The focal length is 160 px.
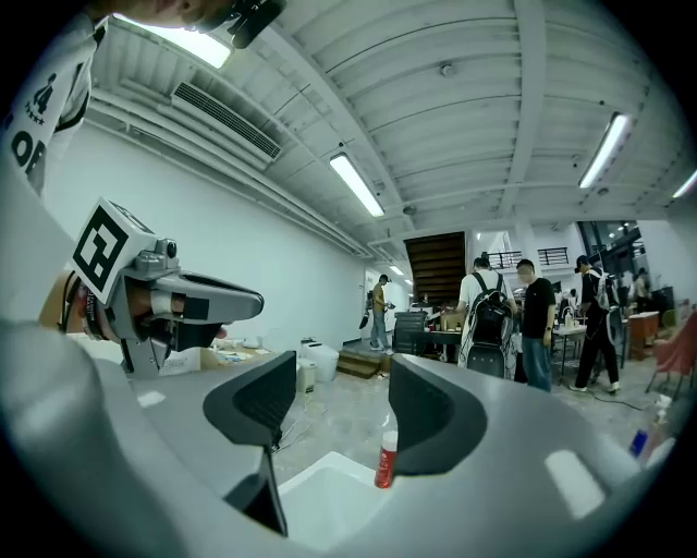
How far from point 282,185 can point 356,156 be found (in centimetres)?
118.9

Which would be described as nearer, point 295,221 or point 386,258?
point 295,221

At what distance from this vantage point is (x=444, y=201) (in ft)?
7.376

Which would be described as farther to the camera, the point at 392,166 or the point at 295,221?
the point at 295,221

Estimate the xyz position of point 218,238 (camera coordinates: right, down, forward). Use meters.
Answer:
(-1.458, -0.422, 1.554)

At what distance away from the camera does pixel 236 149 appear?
120.1cm

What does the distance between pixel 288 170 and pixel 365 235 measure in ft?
7.317

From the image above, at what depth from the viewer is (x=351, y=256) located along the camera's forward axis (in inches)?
152.14

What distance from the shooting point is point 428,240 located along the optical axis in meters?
3.295

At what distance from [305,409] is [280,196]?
2.474 meters

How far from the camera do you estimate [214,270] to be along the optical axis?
150.2 centimetres

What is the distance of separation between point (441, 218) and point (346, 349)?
307.6cm

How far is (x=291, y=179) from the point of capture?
2047mm

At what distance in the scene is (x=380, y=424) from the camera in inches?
47.84

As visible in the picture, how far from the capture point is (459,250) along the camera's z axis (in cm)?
316.6

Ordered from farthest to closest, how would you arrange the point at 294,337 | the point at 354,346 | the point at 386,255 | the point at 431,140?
the point at 386,255 > the point at 354,346 > the point at 294,337 > the point at 431,140

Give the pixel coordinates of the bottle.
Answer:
(386,459)

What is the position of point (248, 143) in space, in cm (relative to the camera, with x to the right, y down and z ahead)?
(-94.0, -125.7, 117.1)
